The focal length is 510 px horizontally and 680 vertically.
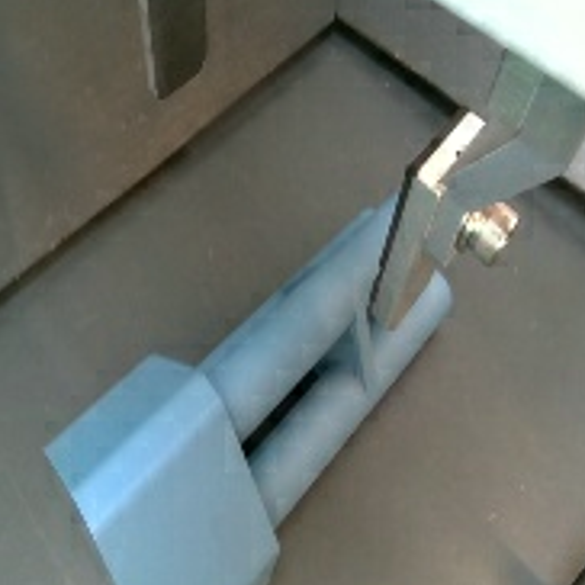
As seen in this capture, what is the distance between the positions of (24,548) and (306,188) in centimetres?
16.8

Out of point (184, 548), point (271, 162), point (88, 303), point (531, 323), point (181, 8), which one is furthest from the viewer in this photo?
point (271, 162)

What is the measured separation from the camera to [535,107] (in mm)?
100

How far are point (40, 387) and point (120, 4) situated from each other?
0.435 feet

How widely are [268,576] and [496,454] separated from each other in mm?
97

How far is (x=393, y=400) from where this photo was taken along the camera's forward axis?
20.7 centimetres

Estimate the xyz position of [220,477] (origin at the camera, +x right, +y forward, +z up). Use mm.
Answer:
(-19, 133, -37)

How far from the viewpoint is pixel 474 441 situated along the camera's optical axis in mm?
203

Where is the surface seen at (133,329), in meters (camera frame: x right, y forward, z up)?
(-0.067, 0.206, -0.012)

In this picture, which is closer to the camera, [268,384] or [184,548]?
[184,548]

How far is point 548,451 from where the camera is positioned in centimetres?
20.5

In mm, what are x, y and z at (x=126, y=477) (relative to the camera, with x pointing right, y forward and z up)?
(-40, 120, -34)

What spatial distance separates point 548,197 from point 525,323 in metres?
0.065

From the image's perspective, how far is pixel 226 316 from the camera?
21.5 centimetres

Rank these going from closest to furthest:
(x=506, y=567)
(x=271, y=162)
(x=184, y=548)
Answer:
(x=184, y=548), (x=506, y=567), (x=271, y=162)

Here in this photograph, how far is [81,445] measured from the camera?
13.4 cm

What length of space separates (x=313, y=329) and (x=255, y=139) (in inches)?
5.02

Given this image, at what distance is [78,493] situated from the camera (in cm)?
11.7

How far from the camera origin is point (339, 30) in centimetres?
31.2

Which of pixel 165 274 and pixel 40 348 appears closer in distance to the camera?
pixel 40 348

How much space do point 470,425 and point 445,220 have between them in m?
0.105

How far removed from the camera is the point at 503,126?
0.350 ft

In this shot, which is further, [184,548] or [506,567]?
[506,567]
